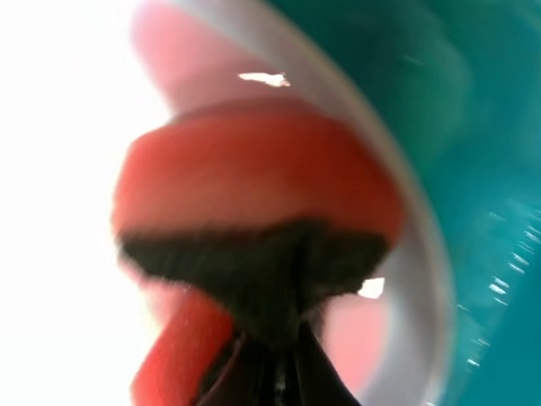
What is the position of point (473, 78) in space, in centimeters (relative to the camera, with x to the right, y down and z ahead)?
(4.1, -2.5, 7.2)

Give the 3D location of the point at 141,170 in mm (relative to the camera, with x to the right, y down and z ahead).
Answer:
(-30, -8, 87)

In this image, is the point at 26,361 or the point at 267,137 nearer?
the point at 267,137

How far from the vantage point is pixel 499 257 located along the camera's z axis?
9.0cm

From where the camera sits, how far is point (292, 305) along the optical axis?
0.270 ft

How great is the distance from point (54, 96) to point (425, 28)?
0.084 meters

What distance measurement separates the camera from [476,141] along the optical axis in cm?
7.8

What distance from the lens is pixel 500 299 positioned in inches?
3.80

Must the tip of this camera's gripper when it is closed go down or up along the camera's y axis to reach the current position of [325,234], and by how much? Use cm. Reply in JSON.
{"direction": "up", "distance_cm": 2.7}

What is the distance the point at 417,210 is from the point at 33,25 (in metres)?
0.098

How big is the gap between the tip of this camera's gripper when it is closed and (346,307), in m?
0.024

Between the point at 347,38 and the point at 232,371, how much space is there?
0.222ft

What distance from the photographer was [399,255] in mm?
97

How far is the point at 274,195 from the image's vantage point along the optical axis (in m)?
0.082

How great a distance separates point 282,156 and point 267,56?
21mm

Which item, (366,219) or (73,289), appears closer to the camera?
(366,219)

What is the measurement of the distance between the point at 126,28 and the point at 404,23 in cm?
5.7

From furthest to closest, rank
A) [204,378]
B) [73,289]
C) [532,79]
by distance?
[73,289] → [204,378] → [532,79]

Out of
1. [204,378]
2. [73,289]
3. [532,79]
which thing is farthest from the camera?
[73,289]

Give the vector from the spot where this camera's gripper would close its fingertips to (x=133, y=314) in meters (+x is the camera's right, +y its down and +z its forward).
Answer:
(-0.045, 0.001, 0.022)

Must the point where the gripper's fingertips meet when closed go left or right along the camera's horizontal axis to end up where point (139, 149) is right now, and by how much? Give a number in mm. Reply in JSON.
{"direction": "left", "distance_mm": 33}

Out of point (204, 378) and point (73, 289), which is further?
point (73, 289)

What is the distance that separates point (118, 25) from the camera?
0.078m

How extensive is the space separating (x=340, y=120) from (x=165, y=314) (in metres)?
0.079

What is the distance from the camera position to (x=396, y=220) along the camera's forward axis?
0.088 m

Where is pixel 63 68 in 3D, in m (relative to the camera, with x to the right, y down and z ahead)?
(-0.047, -0.031, 0.084)

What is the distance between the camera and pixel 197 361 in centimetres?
9.3
